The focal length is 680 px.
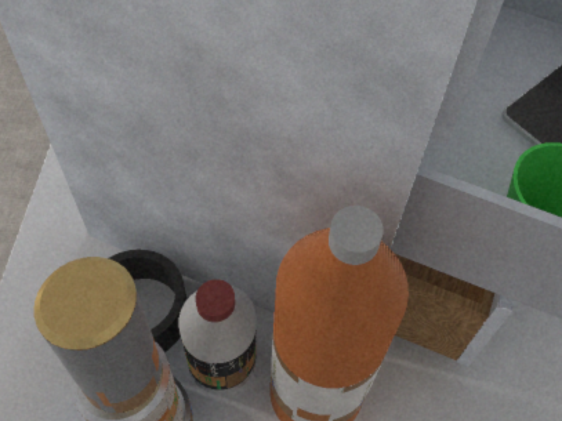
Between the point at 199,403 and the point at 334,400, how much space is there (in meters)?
0.168

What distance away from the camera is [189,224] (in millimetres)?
601

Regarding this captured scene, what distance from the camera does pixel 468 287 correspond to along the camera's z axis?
690mm

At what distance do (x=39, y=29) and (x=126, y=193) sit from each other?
18.7cm

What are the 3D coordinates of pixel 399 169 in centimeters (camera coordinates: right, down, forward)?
(7.3, -2.5, 40.9)

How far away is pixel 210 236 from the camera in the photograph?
1.981 feet

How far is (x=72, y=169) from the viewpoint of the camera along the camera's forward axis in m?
0.609

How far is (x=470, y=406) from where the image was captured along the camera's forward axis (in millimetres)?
646

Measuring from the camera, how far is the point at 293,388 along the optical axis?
1.735 ft

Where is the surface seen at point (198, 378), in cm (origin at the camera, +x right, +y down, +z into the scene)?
(-7.2, 14.8, 62.8)

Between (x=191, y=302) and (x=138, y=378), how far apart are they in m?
0.127

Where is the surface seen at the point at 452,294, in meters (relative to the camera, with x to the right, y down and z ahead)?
(0.144, 0.071, 0.566)

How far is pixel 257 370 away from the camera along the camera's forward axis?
0.660 m

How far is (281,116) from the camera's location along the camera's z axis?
1.367ft

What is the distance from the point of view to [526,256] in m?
0.465
